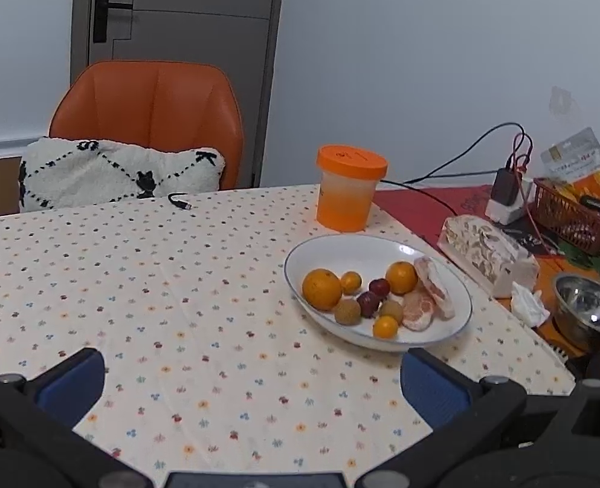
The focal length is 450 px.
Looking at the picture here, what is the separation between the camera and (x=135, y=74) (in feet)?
3.389

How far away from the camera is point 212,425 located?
1.060 ft

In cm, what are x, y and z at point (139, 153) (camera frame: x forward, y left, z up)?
(97.6, 36.6, 21.1)

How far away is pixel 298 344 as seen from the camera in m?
0.426

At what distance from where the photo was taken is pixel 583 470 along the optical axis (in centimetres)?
5.6

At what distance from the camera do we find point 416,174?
1.344 meters

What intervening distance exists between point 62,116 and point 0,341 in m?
0.778

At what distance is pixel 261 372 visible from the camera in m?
0.386

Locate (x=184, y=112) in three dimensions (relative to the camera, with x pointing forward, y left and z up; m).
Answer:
(1.057, 0.282, 0.328)

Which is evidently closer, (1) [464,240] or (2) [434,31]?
(1) [464,240]

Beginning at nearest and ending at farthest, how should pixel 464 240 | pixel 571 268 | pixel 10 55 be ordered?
pixel 464 240 → pixel 571 268 → pixel 10 55

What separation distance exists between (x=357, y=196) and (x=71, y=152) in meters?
0.658

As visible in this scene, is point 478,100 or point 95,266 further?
point 478,100

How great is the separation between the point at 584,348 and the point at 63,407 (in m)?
0.567

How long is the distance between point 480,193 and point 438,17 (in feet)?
1.853

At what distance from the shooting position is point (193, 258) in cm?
53.4

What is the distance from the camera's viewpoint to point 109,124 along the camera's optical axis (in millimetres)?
1017
